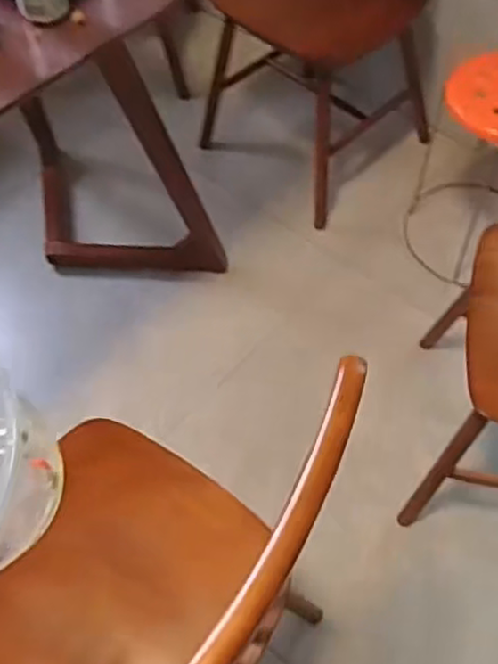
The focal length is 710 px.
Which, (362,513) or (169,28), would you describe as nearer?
(362,513)

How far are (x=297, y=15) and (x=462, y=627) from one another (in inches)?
54.19

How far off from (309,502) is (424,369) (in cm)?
113.7

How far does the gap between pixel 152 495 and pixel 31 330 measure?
83.3 centimetres

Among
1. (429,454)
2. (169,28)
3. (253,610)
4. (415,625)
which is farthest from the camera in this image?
(169,28)

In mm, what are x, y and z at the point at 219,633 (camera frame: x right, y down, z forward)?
(-18, 195, 449)

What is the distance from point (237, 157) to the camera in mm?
2166

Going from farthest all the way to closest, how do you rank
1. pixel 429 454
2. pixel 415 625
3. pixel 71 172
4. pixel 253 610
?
pixel 71 172
pixel 429 454
pixel 415 625
pixel 253 610

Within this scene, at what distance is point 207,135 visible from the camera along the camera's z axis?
6.524 ft

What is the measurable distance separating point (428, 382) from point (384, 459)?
7.41 inches

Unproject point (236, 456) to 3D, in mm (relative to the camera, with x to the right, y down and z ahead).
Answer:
(-23, 271, 1513)

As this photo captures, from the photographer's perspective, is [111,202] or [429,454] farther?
[111,202]

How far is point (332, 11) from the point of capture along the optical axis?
66.14 inches

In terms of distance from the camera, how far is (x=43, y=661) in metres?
0.834

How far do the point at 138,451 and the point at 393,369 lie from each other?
2.582 ft

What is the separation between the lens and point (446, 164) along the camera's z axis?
1771mm

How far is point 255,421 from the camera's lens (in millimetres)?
1547

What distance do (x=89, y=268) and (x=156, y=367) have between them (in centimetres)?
35.1

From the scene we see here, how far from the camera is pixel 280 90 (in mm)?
2029

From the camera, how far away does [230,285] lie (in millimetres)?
1735

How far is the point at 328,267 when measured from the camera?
1755mm

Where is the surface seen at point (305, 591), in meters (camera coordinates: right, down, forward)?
(0.102, 0.463, 1.235)

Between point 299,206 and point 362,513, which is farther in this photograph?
point 299,206
